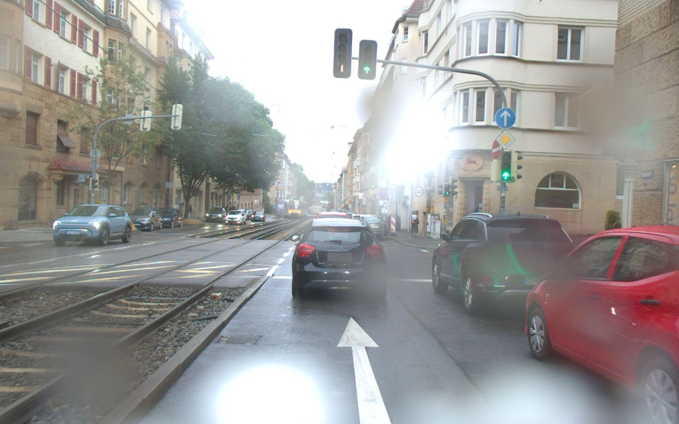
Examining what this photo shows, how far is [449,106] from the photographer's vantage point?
3416cm

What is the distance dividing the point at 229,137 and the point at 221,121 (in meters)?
1.73

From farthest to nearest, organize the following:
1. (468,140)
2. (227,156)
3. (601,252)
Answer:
(227,156) → (468,140) → (601,252)

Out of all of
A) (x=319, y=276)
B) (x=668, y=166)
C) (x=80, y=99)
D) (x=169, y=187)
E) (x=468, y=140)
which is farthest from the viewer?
(x=169, y=187)

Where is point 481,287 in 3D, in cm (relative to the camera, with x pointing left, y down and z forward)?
(-214, 109, 887)

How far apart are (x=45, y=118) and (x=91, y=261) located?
21.6m

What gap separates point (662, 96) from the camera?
12236 millimetres

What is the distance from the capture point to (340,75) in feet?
54.8

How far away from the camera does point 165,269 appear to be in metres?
14.4

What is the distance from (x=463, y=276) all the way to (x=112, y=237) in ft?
59.6

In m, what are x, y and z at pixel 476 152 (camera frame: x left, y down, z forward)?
(-6.88, -2.83, 29.40)

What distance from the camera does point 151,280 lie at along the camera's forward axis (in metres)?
12.3

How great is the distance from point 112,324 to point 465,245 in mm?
5293

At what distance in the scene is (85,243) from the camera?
24.1 m

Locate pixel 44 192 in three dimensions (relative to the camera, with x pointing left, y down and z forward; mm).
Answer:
(16871, -1053, 33943)

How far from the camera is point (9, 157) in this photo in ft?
98.4

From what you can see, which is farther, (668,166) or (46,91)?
(46,91)

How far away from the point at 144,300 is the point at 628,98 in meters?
11.4

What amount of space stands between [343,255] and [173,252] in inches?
448

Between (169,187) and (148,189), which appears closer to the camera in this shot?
(148,189)

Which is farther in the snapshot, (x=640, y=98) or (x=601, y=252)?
(x=640, y=98)

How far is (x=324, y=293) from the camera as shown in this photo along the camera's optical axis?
1042 centimetres

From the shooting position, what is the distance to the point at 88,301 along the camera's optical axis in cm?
1042
